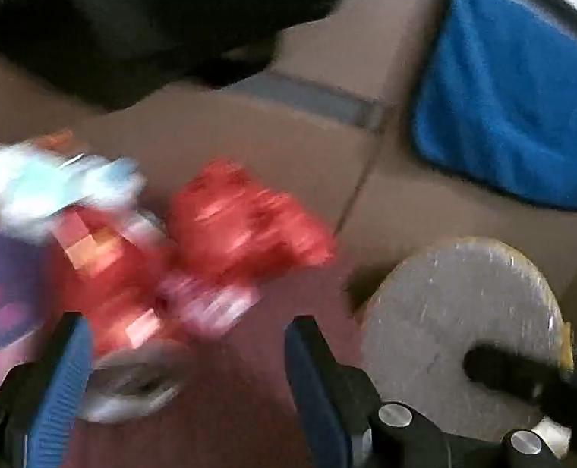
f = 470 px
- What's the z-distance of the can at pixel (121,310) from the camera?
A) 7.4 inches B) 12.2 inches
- A)
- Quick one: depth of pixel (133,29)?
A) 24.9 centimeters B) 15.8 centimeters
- A)
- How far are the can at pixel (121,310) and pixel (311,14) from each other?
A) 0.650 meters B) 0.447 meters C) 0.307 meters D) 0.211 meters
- D)
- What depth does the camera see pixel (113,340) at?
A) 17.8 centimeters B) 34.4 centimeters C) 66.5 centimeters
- A)
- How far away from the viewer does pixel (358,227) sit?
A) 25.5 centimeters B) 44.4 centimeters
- B)
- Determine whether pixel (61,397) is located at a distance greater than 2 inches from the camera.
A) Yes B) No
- A)
